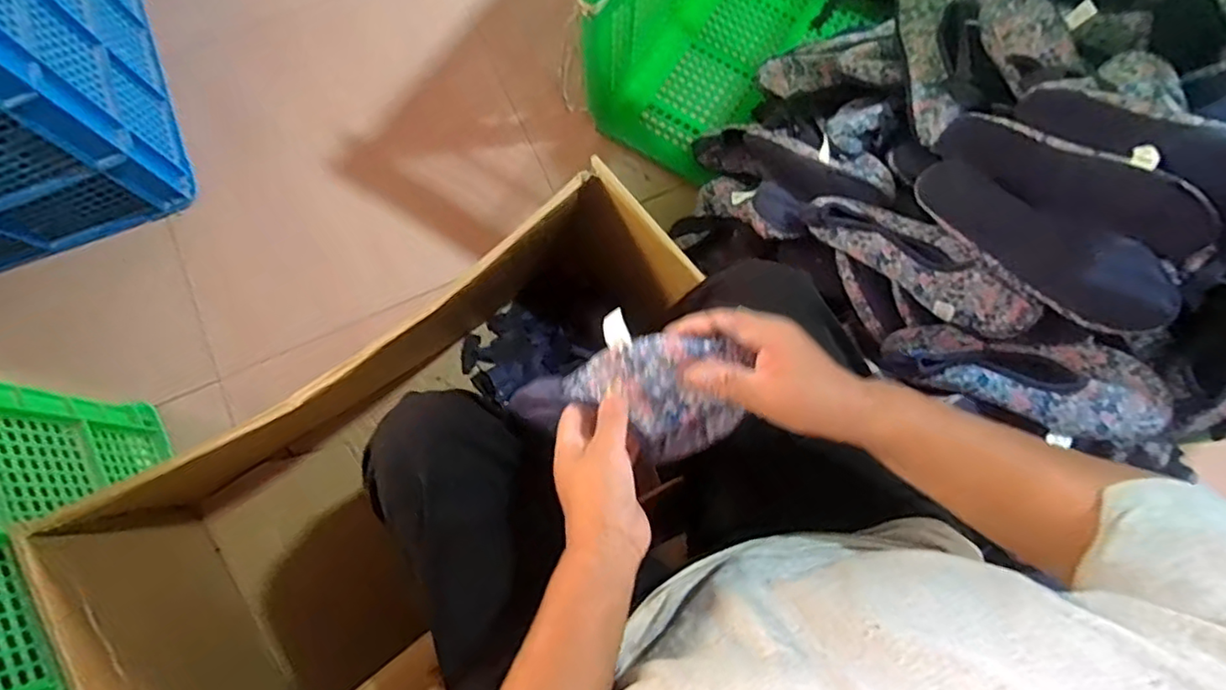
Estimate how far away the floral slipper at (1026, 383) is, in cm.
67.4
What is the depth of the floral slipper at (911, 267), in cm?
70.1
